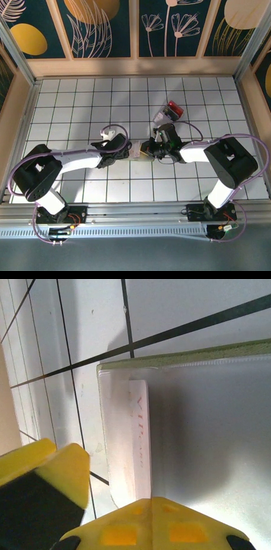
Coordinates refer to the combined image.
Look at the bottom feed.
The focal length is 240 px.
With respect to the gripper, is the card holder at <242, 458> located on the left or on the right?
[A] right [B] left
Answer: A
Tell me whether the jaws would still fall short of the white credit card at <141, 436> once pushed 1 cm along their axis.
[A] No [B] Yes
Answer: B
